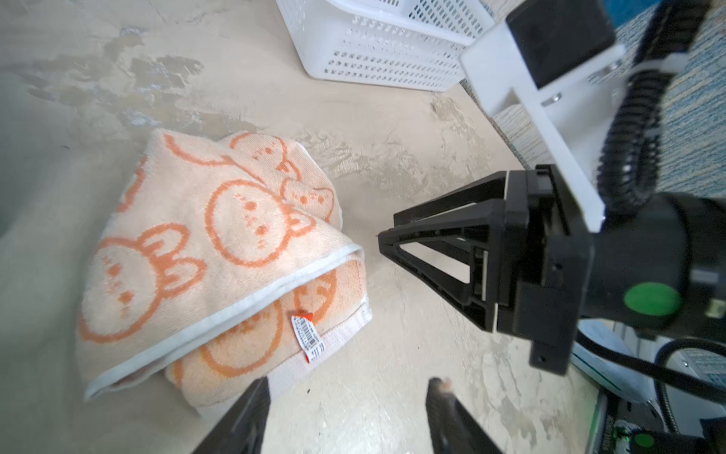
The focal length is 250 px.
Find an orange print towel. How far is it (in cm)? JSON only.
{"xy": [225, 252], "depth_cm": 14.4}
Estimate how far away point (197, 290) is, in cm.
13.7
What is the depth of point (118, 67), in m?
0.222
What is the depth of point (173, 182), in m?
0.148
